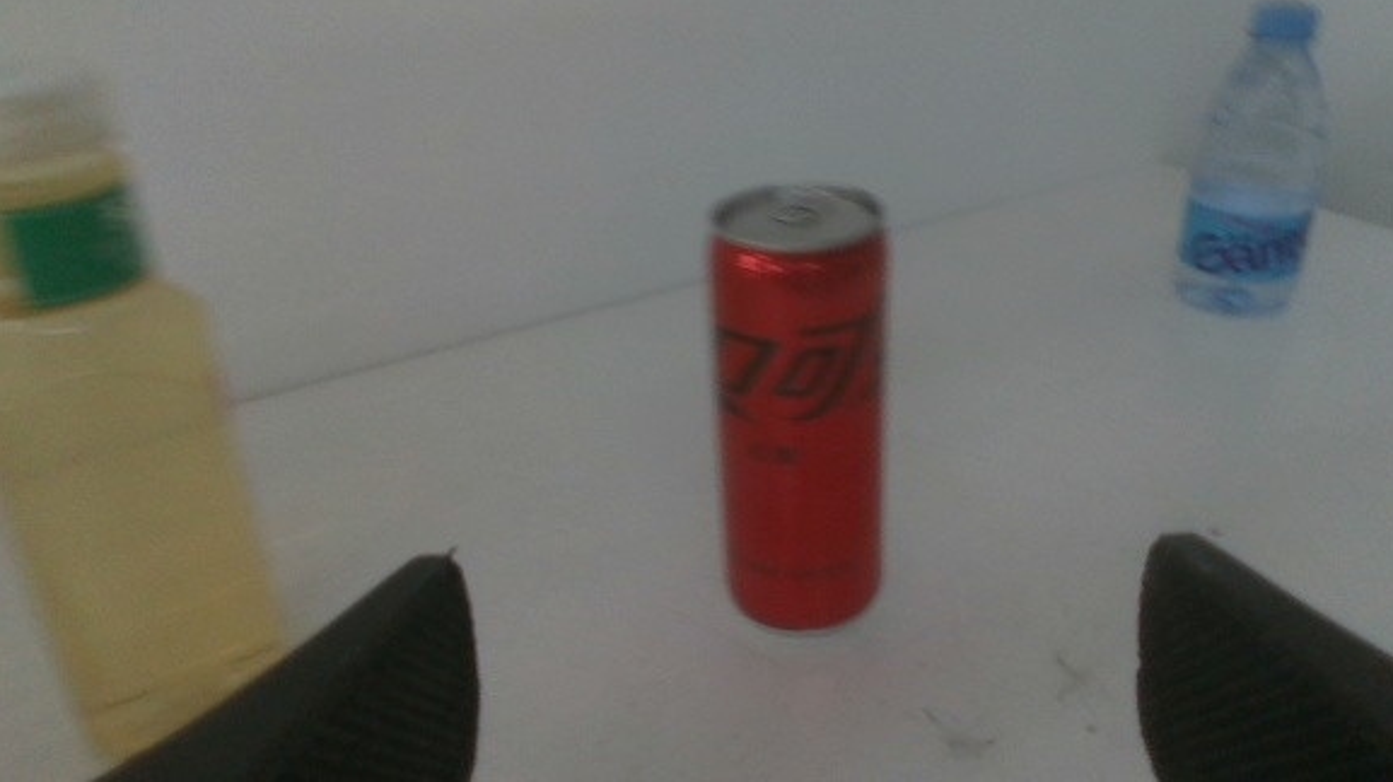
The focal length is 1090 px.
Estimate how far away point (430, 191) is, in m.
0.566
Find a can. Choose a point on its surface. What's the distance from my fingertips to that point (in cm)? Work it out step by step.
Where the fingertips would meet: at (814, 616), depth ≈ 11.9 cm
Can: at (797, 404), depth ≈ 32.2 cm
Forward = object depth - fingertip depth = 32.2 - 11.9 = 20.3 cm
Right of the fingertips ≈ 0.2 cm
Down from the fingertips ≈ -1.4 cm
Distance = √(forward² + right² + down²) = √(20.3² + 0.2² + (-1.4)²) = 20.3 cm
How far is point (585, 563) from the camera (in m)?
0.421
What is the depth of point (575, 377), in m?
0.558
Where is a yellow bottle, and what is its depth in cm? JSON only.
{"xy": [119, 418], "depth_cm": 29.2}
